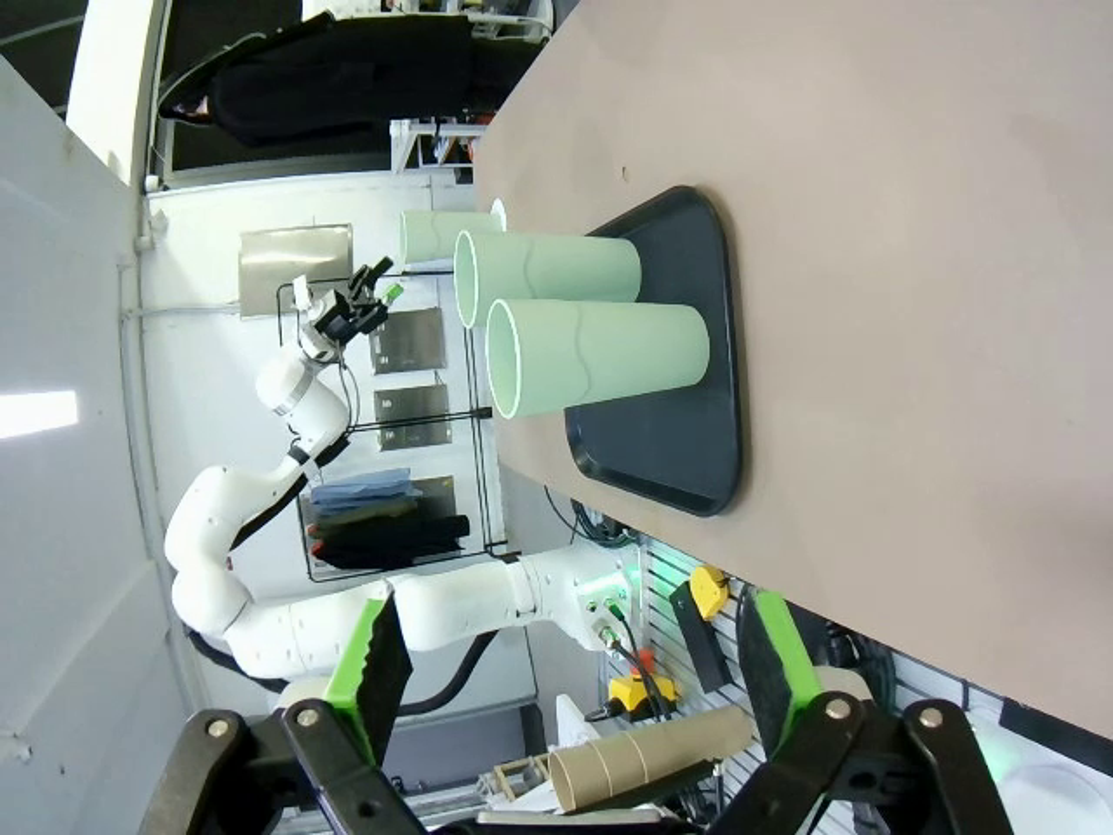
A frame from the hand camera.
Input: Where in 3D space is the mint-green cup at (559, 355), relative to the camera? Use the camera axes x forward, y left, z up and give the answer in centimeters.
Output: 42.5, 0.1, 5.3
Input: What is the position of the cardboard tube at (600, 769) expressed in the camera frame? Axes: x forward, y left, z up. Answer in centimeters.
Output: 64.8, -4.6, -37.9
